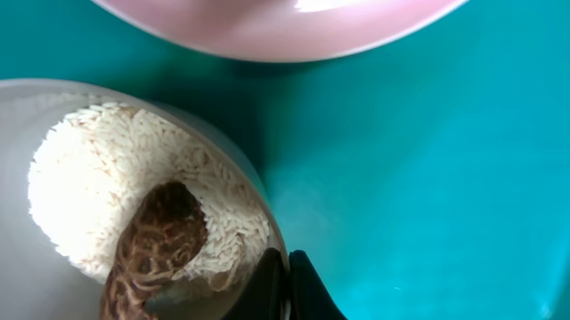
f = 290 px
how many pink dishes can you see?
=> just one
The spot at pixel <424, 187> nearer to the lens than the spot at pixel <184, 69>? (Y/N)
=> N.
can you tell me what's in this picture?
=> a close-up of a grey dish holding something white and grainy like rice and a dark brown piece, with part of a pink dish nearby on a blue-green surface and black gripper tips at the bottom edge.
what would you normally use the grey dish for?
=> it's normally used for holding or serving food.
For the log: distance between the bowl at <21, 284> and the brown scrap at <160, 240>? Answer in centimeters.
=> 6.1
